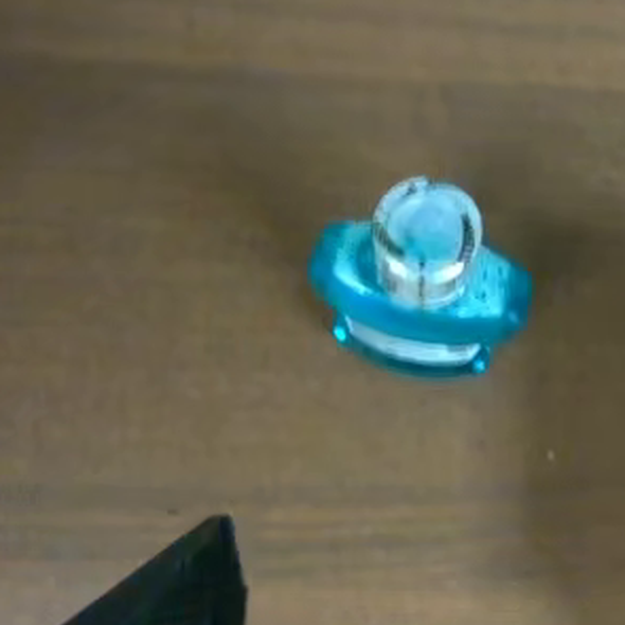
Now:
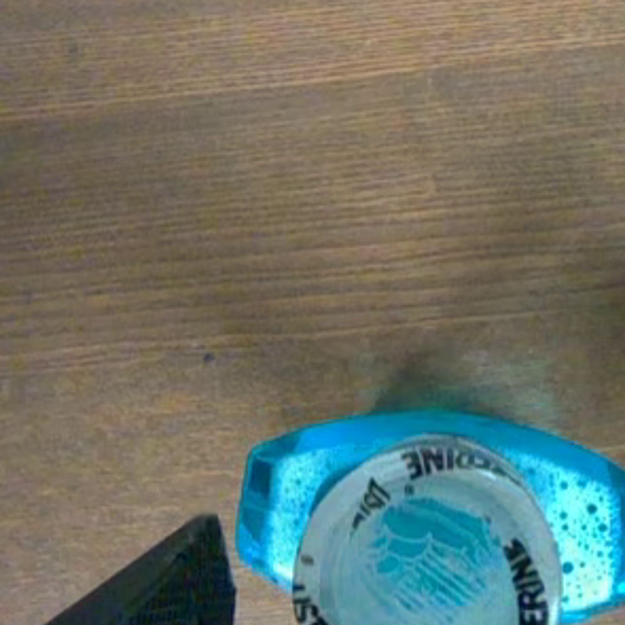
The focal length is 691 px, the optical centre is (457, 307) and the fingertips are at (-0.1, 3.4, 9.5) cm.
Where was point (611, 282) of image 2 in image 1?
[538, 239]
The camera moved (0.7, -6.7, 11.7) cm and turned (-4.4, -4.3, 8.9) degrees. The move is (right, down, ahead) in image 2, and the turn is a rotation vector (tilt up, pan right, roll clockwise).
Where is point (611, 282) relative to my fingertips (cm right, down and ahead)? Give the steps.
Same point in image 1: (538, 239)
Lens distortion: small
Corrected for the turn = (538, 239) rotated by (4.4, 4.3, -8.9) degrees = (576, 168)
Parallax in y = 168 - 282 = -114 px
Pixels from centre = 168 - 307 = -139 px
Depth = (focal length * move down - pixels from centre * move ahead) / parallax = (691 * (-6.7) - (-139) * 11.7) / (-114) = (-4629.7 - (-1626.3)) / (-114) = -3003.4 / (-114) = 26.3 cm
Right of the camera = (x - centre x) * depth / focal length = (611 - 457) * 26.3 / 691 = 5.9 cm
Down from the camera = (y - centre y) * depth / focal length = (282 - 307) * 26.3 / 691 = -1.0 cm
Offset = (right, down, depth) - fingertips = (5.9, -1.0, 26.3) - (-0.1, 3.4, 9.5) = (6.0, -4.4, 16.8) cm
If I closed now, would that point be between the fingertips? no
